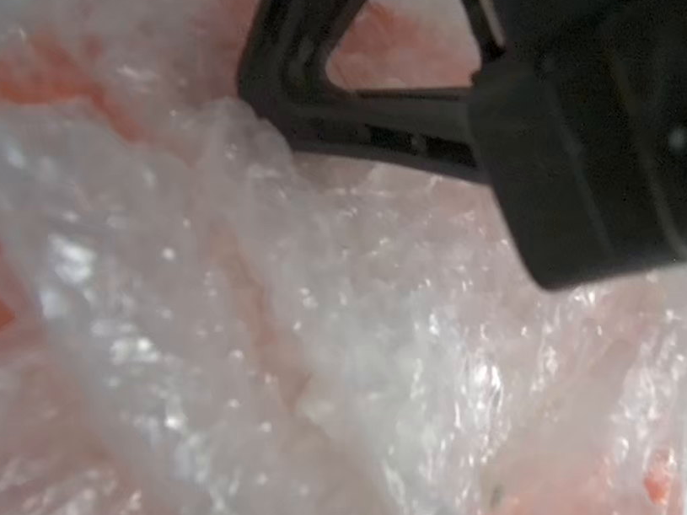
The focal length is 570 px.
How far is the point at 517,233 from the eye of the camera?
59 mm

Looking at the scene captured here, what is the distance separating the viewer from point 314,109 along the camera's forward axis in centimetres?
10.4

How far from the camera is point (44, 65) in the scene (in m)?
0.13

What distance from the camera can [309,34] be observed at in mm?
105

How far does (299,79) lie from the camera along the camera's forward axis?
10.8 cm

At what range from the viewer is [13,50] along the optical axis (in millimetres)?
127

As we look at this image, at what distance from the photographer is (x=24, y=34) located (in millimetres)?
130

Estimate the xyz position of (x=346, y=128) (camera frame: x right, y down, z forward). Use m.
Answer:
(0.002, -0.021, 0.104)

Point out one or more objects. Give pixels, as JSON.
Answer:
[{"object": "bubble wrap", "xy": [259, 347]}]

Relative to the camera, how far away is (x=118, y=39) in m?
0.13
